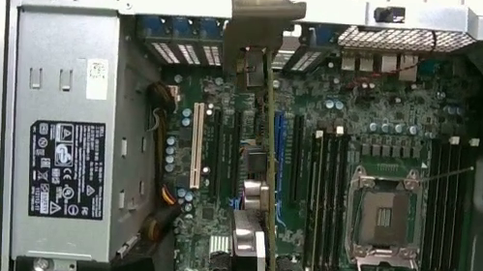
Q: Give your best guess for how wide the black label is.
A. 5cm B. 18cm C. 3cm D. 9cm
A: A
Q: Which is the more faraway one, the white sticker or the gpu?
A. the white sticker B. the gpu
A: A
